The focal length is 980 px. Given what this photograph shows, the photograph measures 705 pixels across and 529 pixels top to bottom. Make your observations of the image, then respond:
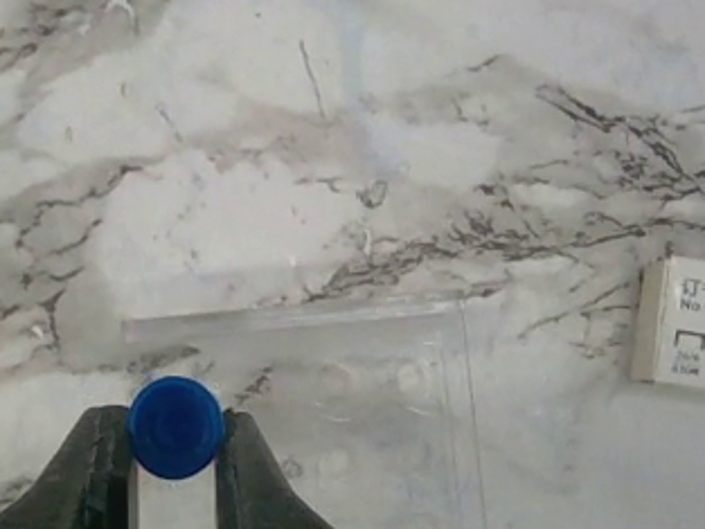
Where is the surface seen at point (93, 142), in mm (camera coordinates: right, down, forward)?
(-67, -31, 248)

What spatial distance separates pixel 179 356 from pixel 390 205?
6.6 centimetres

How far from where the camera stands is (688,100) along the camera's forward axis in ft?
0.871

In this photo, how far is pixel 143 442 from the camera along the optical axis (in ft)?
0.411

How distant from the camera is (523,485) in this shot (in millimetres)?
247

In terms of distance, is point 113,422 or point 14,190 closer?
point 113,422

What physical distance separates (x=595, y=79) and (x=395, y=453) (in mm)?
109

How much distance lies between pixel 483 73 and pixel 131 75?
0.091 metres

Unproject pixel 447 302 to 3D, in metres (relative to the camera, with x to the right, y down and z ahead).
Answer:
(0.023, 0.010, 0.252)

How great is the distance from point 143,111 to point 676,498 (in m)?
0.165

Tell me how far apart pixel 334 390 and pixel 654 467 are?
0.266ft

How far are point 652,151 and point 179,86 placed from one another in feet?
0.400

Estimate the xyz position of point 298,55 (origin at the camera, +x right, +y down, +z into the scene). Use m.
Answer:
(-0.015, -0.054, 0.256)

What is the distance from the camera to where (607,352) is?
0.254 m

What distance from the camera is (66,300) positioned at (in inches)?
9.49

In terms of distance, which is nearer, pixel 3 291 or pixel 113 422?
pixel 113 422

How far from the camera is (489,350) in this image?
0.251 meters

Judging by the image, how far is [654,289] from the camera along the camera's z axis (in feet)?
0.809

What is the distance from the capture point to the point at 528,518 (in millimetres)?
246

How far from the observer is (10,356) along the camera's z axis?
238 mm
